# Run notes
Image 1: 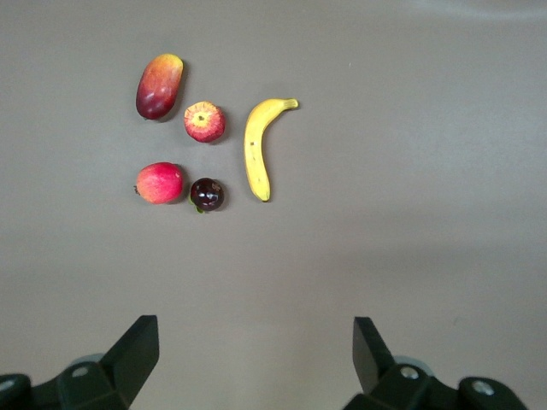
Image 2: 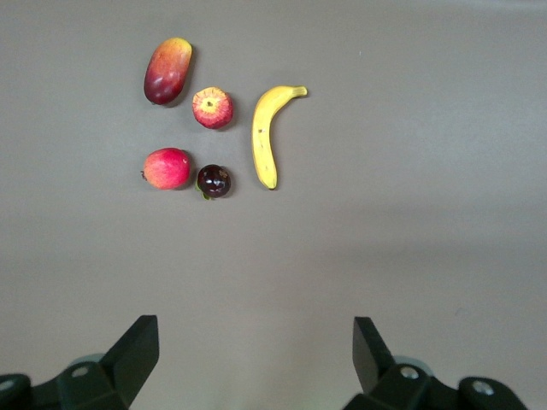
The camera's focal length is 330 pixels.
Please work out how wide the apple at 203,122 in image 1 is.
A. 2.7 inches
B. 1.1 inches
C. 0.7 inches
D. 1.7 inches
A
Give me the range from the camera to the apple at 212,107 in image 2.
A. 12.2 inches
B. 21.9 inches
B
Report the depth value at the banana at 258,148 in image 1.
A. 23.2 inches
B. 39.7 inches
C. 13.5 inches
A
